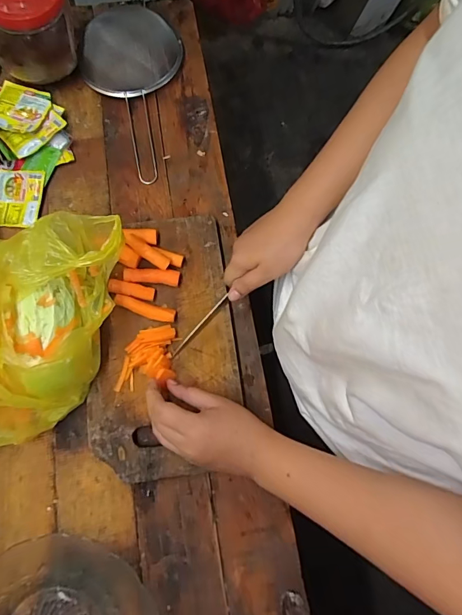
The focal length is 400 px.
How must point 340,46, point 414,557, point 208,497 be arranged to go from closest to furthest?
point 414,557 < point 208,497 < point 340,46

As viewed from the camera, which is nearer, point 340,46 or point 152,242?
point 152,242

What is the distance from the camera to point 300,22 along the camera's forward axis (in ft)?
5.00

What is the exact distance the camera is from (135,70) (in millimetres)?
536

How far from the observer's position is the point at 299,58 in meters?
1.52

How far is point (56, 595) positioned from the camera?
464mm

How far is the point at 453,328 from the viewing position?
8.50 inches

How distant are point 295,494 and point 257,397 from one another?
131 mm

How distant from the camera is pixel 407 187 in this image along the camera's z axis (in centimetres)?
23.0

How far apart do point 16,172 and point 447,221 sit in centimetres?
51.8

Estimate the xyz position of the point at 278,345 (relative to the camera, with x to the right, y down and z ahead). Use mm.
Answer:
(44, 31, 440)

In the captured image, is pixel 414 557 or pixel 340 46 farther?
pixel 340 46

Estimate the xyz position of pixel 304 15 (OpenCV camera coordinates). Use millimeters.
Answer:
(311, -1226, 1512)

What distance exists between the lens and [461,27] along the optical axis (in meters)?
0.21

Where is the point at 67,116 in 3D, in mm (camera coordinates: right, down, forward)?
(-247, -290, 527)

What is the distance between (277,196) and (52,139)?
941mm

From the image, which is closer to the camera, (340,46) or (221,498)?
(221,498)

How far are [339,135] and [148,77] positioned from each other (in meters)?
0.33

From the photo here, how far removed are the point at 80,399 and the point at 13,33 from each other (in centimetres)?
46.8

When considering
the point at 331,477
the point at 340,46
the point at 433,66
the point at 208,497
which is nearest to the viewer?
the point at 433,66

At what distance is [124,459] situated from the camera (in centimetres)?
47.4

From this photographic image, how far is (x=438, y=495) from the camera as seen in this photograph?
35.9 centimetres

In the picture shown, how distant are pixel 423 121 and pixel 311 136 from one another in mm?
1380
